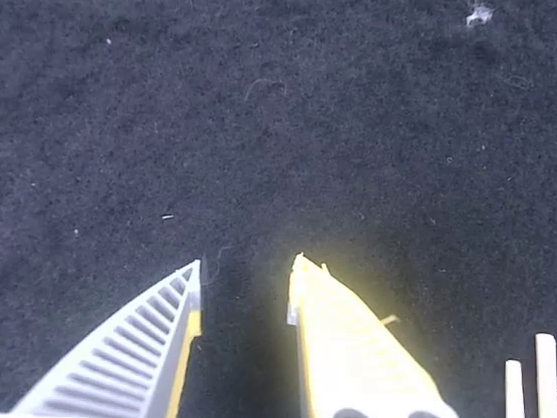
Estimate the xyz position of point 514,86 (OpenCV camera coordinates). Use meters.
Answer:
(0.081, -0.042, 0.162)

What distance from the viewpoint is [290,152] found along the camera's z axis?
0.472 ft

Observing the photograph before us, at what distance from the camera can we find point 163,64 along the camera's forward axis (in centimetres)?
13.5

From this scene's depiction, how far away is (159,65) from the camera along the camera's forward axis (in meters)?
0.134

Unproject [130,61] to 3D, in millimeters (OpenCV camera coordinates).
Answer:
(-43, -43, 132)

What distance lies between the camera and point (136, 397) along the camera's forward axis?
0.082 metres

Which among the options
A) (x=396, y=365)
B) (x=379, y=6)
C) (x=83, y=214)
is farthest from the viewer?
(x=379, y=6)

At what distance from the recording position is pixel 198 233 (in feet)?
0.452

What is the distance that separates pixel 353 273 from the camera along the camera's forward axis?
0.487ft

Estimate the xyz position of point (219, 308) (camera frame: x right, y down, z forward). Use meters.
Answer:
(-0.018, 0.030, 0.139)

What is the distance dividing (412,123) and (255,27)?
0.059 metres

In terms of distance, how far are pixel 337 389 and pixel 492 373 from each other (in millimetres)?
104

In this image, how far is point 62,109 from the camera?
0.129 metres

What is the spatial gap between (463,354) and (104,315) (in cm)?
11.8

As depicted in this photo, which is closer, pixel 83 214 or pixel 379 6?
pixel 83 214

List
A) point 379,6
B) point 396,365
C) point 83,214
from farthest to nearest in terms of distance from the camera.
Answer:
point 379,6
point 83,214
point 396,365

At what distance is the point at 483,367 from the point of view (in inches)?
6.30

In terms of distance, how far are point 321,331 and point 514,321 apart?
0.097 m

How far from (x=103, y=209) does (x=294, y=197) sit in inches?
2.27

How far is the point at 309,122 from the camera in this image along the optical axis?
0.476 ft

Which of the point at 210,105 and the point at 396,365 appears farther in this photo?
the point at 210,105

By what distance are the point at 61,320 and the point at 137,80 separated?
0.240ft
